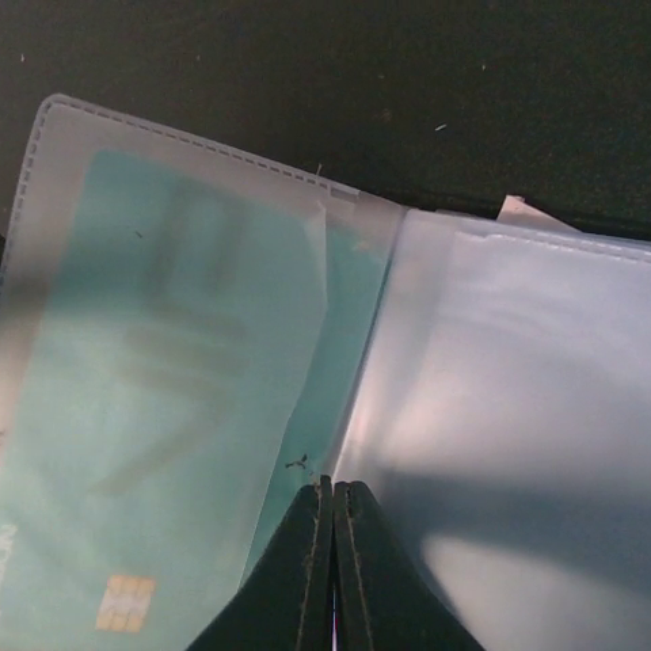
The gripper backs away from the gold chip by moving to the right.
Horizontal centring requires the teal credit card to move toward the right.
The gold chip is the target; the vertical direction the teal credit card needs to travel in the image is down.
